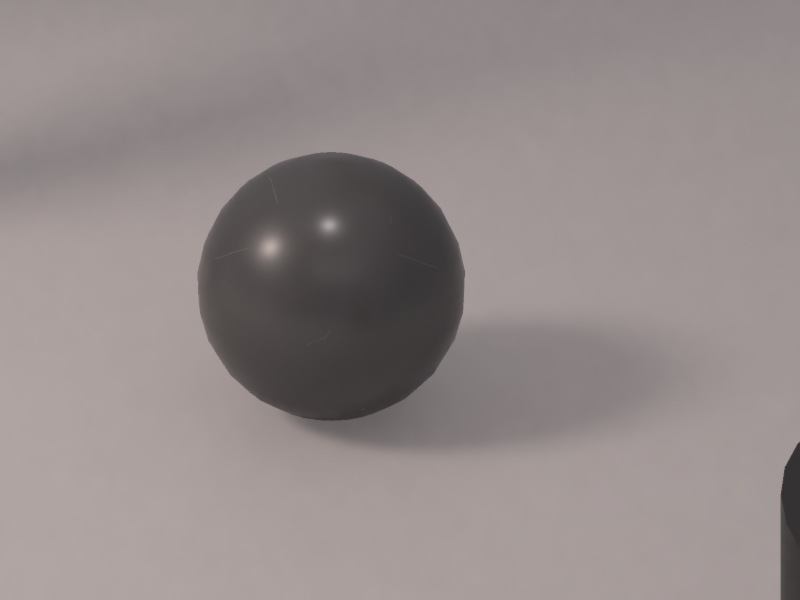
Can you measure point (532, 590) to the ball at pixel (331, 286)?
approx. 8.4 cm
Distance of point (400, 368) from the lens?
approx. 40.6 cm
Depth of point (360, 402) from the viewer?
approx. 41.0 cm
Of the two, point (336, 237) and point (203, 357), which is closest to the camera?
point (336, 237)
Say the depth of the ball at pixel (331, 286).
approx. 39.3 cm
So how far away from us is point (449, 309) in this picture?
approx. 41.2 cm
